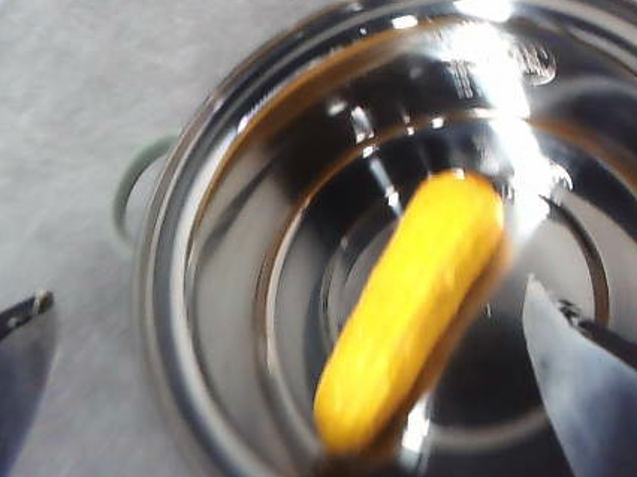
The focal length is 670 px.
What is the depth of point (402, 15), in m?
0.300
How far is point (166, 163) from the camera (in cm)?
29.6
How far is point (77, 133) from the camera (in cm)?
54.1
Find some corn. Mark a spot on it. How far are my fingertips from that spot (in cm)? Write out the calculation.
Where the fingertips would meet: pixel (297, 310), depth ~ 13.4 cm
Corn: pixel (446, 238), depth ~ 29.0 cm
Ahead = object depth - fingertip depth = 29.0 - 13.4 = 15.6 cm
Right of the fingertips ~ 6.4 cm
Down from the fingertips ~ -0.1 cm
Total distance = sqrt(ahead**2 + right**2 + down**2) = sqrt(15.6**2 + 6.4**2 + (-0.1)**2) = 16.9 cm
